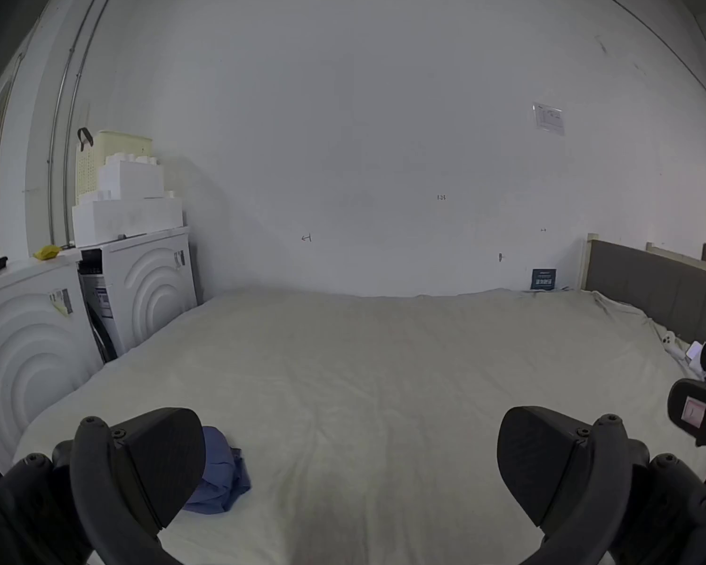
<question>between the surface at (x=310, y=426) and the surface at (x=547, y=292) which is further from camera</question>
<answer>the surface at (x=547, y=292)</answer>
<question>between the surface at (x=422, y=163) and the surface at (x=577, y=362) which is further from camera</question>
<answer>the surface at (x=422, y=163)</answer>
<question>between the surface at (x=326, y=47) and the surface at (x=139, y=183) which is further from camera</question>
<answer>the surface at (x=326, y=47)</answer>
<question>distance from the surface at (x=310, y=426) to the surface at (x=139, y=183)?</question>
<answer>44.0 inches</answer>
<question>Range to the surface at (x=194, y=225)?</question>
<answer>49.9 inches</answer>
<question>What is the direct line distance between the surface at (x=326, y=47) and the surface at (x=194, y=225)?</question>
<answer>45.9 inches</answer>
<question>Calculate the distance from the surface at (x=547, y=292) to the surface at (x=577, y=362).</question>
<answer>28.9 inches</answer>
